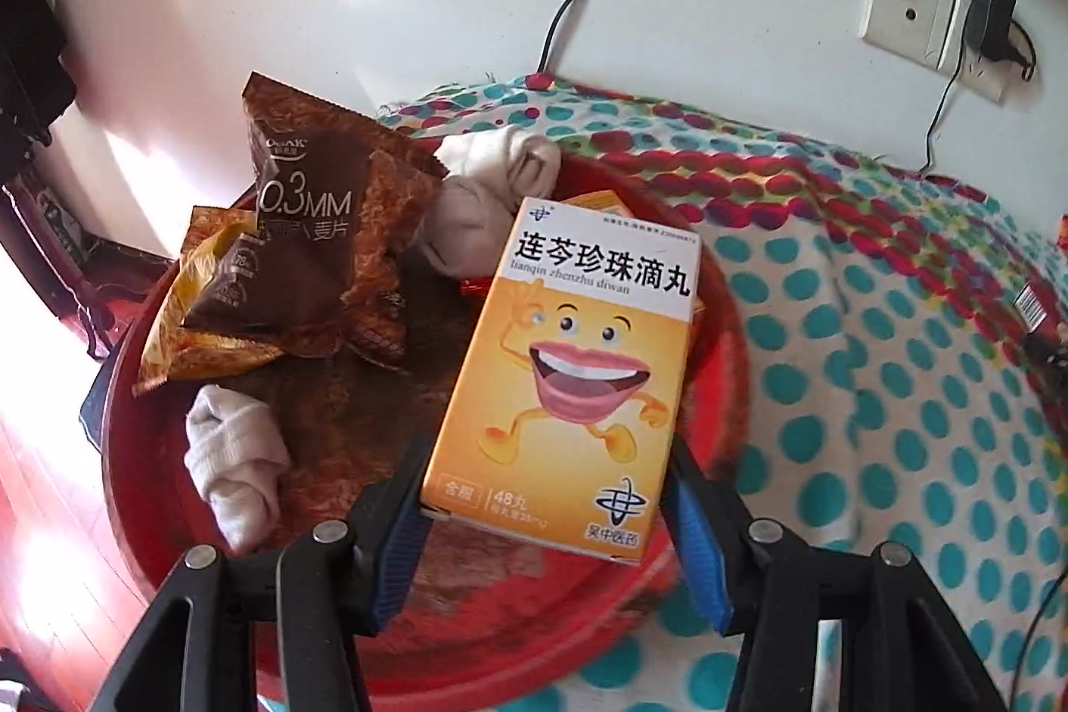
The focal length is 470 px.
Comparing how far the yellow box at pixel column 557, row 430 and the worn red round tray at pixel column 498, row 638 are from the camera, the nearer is the yellow box.
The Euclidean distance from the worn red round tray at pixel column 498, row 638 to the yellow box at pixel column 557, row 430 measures 10.4 centimeters.
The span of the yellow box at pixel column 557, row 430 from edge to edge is 5.0 centimeters.
